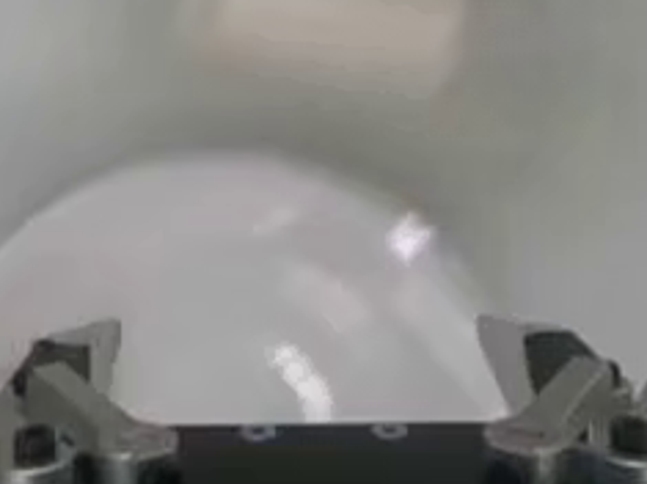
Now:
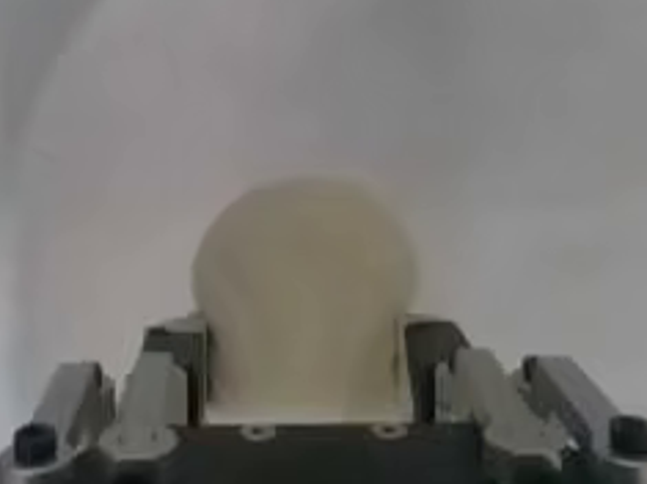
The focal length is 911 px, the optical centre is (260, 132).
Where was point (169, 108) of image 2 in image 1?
[27, 317]
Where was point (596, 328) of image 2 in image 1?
hidden
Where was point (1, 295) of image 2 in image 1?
out of view
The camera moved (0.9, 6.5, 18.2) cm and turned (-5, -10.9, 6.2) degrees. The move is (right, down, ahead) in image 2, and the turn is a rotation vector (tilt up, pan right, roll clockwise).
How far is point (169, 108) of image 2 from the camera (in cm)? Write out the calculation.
Match in image 1: (27, 317)
Lens distortion: small
Without the rotation = (27, 317) rotated by (5, 10.9, -6.2) degrees = (223, 245)
Shift in y = 245 − 108 = 137 px
Pixels from centre = 245 − 132 = 113 px
Depth = (focal length × move down − pixels from centre × move ahead) ÷ shift = (911 × 6.5 − 113 × 18.2) ÷ 137 = (5921.5 − 2056.6) ÷ 137 = 3864.9 ÷ 137 = 28.2 cm
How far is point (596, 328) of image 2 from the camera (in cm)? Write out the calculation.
Match in image 1: hidden, so can't triangulate
Depth ≈ 29.5 cm
